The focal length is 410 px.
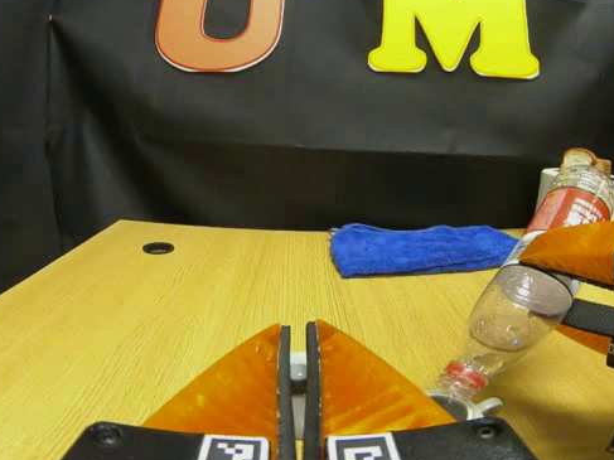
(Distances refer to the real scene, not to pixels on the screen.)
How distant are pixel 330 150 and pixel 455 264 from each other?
297 mm

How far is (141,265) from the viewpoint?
52.5 centimetres

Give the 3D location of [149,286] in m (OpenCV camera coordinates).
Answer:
(-0.193, 0.086, 0.466)

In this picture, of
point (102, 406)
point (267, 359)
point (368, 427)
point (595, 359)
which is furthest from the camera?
point (595, 359)

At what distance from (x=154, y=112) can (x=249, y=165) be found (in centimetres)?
21.3

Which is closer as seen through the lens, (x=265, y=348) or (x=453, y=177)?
(x=265, y=348)

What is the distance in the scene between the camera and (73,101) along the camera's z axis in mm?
676

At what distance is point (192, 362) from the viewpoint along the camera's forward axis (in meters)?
0.334

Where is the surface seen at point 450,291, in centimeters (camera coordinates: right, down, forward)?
(18.5, 9.7, 49.2)

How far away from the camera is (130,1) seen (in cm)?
61.7

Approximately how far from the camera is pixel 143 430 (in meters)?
0.071

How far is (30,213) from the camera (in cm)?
65.3

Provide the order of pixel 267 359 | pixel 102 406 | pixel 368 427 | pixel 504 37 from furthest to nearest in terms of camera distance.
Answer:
pixel 504 37
pixel 102 406
pixel 267 359
pixel 368 427

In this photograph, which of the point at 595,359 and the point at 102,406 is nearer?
the point at 102,406

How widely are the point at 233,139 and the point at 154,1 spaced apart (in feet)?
1.220

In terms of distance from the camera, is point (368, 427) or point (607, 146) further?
point (607, 146)

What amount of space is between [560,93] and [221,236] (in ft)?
2.256

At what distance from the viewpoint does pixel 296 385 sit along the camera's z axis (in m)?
0.109

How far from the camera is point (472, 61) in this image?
60.2 centimetres

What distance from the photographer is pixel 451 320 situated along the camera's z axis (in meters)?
0.422

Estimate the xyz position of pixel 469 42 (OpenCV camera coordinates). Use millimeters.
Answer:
(296, -366, 592)

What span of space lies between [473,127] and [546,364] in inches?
19.01

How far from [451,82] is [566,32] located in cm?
28.6
